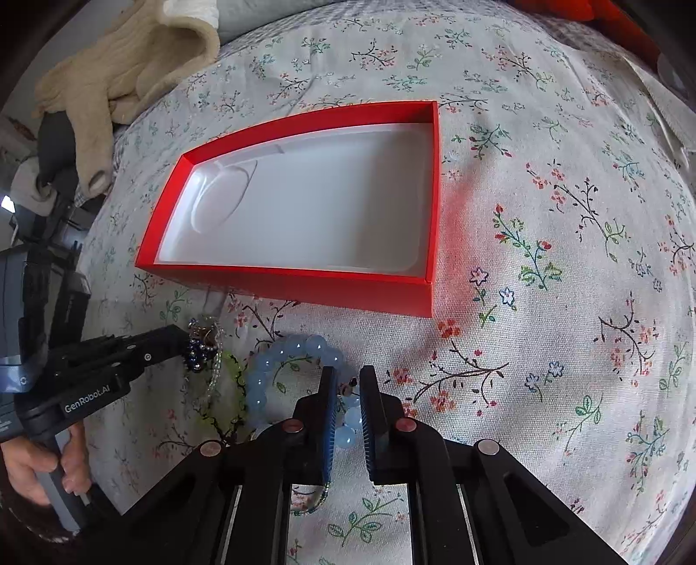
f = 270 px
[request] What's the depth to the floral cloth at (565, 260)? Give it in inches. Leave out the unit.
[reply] 4.3
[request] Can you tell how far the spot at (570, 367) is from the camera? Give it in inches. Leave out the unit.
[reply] 3.9
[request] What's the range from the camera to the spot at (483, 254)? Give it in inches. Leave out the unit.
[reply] 4.9
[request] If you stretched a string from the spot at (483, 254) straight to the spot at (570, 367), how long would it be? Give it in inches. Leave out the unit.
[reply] 3.0
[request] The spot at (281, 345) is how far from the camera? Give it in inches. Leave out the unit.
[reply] 5.7
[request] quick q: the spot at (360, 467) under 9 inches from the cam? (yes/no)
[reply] Yes.
